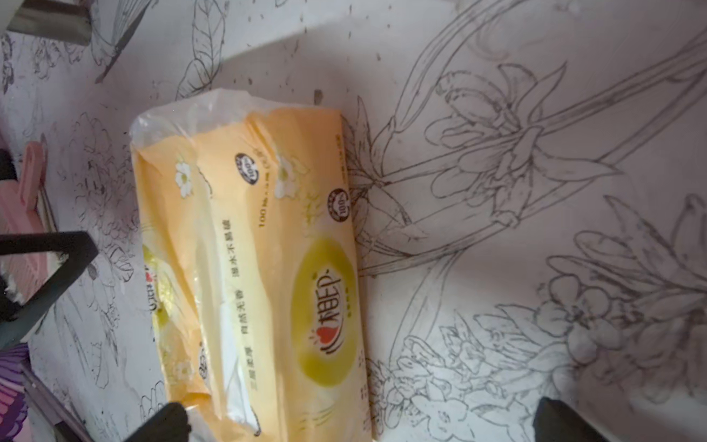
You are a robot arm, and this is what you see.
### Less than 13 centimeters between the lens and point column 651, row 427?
yes

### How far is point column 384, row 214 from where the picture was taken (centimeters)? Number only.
13.2

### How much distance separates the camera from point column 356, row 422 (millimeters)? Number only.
137

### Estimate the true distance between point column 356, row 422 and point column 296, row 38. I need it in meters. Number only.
0.141

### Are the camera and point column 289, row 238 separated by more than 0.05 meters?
yes

